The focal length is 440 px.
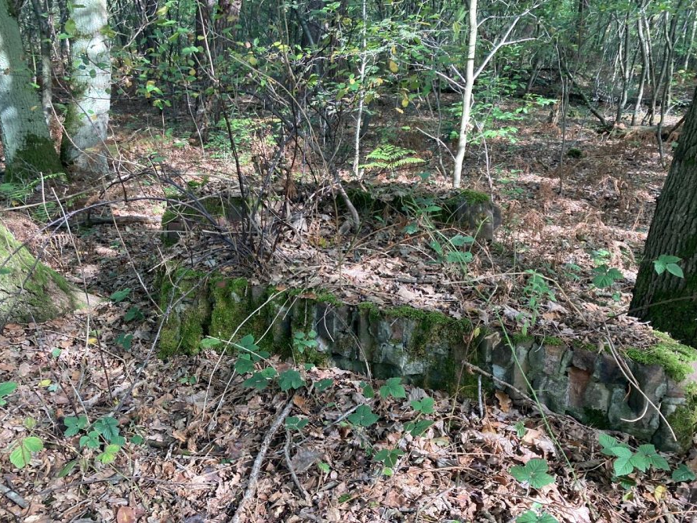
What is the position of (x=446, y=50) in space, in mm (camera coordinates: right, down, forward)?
(1373, -2950, 6174)

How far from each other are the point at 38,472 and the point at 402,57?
227 inches

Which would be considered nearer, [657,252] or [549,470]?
[549,470]

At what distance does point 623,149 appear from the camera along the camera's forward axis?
8.78 meters

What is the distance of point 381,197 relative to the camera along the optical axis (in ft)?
14.2

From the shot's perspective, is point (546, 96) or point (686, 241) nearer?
point (686, 241)

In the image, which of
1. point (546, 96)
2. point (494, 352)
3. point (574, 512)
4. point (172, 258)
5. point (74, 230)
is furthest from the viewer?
point (546, 96)

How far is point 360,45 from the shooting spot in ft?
19.2

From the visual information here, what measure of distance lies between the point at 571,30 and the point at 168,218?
33.3 feet

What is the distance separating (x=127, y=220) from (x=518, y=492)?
5.52 m

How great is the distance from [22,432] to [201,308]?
1.35m

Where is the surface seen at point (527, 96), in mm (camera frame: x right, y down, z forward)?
(2822, -2598, 6921)

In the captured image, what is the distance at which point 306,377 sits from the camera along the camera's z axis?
10.7ft

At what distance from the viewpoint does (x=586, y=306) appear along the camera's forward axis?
3.14 meters

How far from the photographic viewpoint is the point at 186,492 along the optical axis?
2605 mm

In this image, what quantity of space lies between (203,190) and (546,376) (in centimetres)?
337

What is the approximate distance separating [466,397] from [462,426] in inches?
9.7

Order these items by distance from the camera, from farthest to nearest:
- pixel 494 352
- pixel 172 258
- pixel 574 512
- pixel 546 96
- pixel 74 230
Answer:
1. pixel 546 96
2. pixel 74 230
3. pixel 172 258
4. pixel 494 352
5. pixel 574 512

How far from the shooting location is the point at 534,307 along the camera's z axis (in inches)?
116

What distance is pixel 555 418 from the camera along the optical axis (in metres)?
2.82

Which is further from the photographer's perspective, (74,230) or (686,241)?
(74,230)

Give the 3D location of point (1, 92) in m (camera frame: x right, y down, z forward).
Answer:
(-4.99, -2.44, 6.57)

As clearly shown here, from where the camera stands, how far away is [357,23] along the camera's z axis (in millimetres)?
5327
